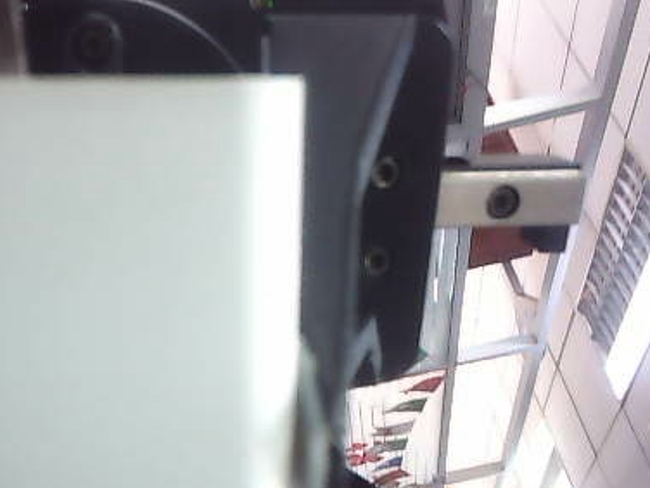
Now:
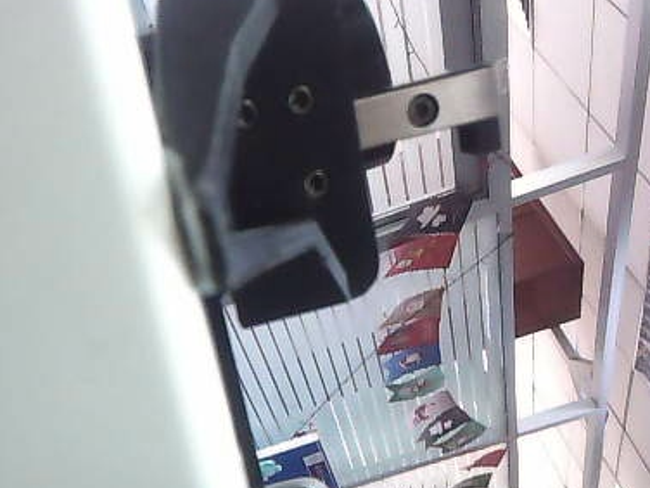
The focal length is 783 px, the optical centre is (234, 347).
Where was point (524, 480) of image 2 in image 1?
[456, 406]
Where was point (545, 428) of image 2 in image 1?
[482, 359]
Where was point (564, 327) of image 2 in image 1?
[515, 263]
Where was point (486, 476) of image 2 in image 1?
[422, 401]
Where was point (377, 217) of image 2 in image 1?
hidden
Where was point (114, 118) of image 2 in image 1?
moved
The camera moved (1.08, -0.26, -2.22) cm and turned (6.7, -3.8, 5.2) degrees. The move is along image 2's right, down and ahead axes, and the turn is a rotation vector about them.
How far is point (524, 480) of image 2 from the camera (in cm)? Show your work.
Same point in image 1: (456, 406)
Lens distortion: small
With the camera's turn undone = (456, 406) rotated by (-6.7, 3.8, -5.2) degrees = (526, 478)
Parallax in x = 526 - 524 = 2 px, too small to triangulate
Depth ~ 326.9 cm
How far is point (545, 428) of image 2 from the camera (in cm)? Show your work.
Same point in image 1: (482, 359)
Lens distortion: small
With the camera's turn undone = (482, 359) rotated by (-6.7, 3.8, -5.2) degrees = (547, 427)
Parallax in x = 547 - 545 = 2 px, too small to triangulate
Depth ~ 297.8 cm
